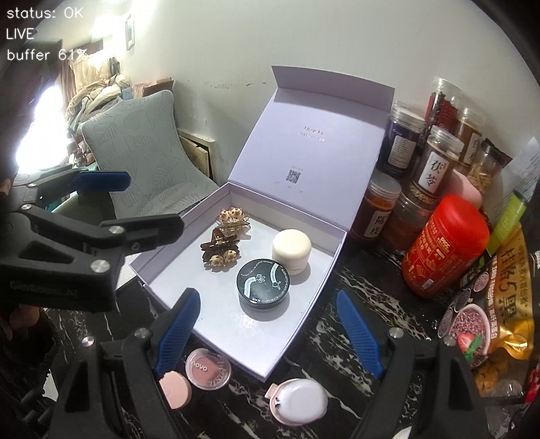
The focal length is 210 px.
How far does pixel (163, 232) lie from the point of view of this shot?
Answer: 11 centimeters.
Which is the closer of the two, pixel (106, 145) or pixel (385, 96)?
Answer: Pixel (385, 96).
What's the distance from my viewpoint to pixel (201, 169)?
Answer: 100 centimeters.
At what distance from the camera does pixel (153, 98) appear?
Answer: 68 centimeters.
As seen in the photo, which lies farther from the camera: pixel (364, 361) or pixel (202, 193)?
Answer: Pixel (202, 193).
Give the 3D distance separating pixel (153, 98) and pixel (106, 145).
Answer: 30 centimeters.
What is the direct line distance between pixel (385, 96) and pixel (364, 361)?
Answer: 36 centimeters.
